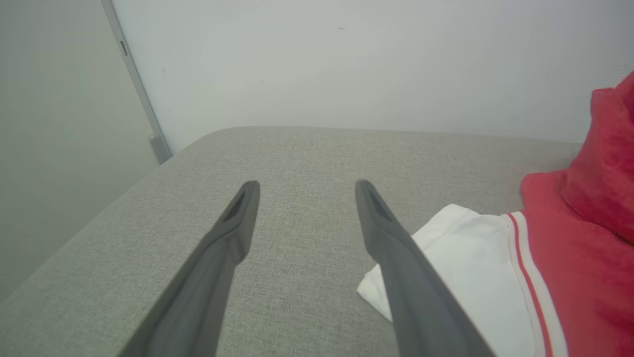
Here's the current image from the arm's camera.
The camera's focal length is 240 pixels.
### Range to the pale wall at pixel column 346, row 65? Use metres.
The pale wall at pixel column 346, row 65 sits about 0.585 metres away.

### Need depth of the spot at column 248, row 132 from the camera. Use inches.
Looks like 19.6 inches.

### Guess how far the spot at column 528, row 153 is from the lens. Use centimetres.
Somewhere near 34.9 centimetres.

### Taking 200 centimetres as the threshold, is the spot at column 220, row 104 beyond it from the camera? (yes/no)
no

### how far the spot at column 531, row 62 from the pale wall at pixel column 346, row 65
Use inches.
Estimated: 15.8 inches.

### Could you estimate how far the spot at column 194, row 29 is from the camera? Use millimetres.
About 614 millimetres from the camera.

